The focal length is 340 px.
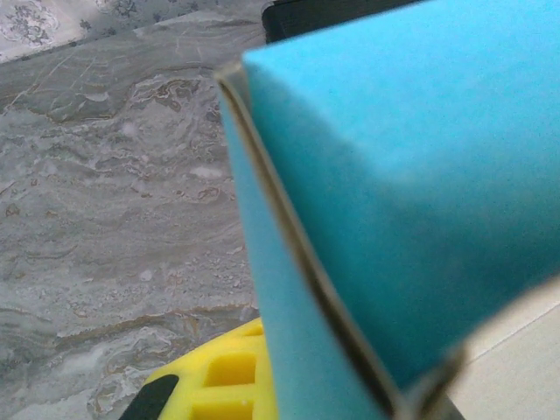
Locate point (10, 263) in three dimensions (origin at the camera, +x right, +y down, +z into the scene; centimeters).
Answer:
(-25.8, 5.0, 32.1)

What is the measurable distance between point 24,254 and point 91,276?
0.076m

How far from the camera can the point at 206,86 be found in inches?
15.70

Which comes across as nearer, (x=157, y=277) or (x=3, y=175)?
(x=157, y=277)

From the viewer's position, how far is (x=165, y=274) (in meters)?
0.306

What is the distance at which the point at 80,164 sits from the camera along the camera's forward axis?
14.33 inches

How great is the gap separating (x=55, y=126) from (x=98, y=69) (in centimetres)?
9.2

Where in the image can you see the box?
[393,166]

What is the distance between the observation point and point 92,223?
1.092 ft

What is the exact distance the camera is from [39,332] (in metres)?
0.292

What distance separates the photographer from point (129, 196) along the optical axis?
0.343 meters

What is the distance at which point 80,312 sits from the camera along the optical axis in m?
0.297

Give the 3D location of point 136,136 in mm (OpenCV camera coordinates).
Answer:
(-161, -82, 375)

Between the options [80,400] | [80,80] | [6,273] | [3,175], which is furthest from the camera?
[80,80]

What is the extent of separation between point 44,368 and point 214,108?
11.45 inches

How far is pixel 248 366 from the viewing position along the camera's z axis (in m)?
0.071

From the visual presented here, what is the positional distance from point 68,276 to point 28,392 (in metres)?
0.094

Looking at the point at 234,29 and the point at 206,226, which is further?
the point at 234,29
